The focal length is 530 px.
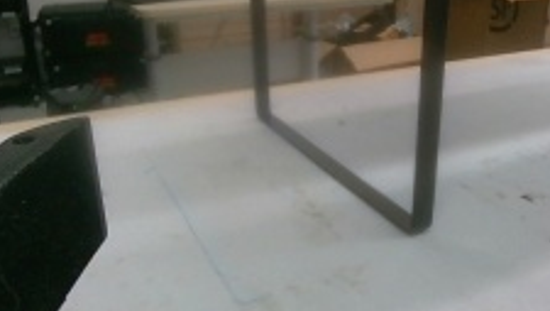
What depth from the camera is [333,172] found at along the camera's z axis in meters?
0.319

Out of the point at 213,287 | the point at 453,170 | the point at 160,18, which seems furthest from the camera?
the point at 160,18

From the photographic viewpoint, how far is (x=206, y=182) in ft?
1.035

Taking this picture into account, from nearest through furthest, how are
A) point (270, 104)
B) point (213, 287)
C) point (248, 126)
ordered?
point (213, 287)
point (248, 126)
point (270, 104)

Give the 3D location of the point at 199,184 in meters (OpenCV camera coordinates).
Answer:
(-0.043, 0.017, 0.313)

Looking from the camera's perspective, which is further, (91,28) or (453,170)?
(91,28)

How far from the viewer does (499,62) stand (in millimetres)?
568

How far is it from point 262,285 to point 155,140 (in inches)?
7.29

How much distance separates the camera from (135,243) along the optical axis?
0.849ft

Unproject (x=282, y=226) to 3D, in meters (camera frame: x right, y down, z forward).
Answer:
(0.004, 0.035, 0.268)

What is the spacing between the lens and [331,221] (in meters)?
0.269

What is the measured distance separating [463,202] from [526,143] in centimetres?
10.5

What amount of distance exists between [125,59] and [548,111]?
2601 millimetres

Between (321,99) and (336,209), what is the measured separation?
192 millimetres

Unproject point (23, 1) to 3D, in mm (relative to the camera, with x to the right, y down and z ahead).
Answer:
(-1275, -785, 2718)

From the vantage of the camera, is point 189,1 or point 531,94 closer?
point 531,94

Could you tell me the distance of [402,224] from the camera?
0.261 metres

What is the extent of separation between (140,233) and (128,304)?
0.054 metres

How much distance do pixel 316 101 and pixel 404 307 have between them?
267 mm

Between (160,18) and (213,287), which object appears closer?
(213,287)

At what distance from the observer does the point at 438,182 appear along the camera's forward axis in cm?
30.4

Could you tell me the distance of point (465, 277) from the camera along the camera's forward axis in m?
0.223

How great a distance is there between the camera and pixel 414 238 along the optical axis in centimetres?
25.2
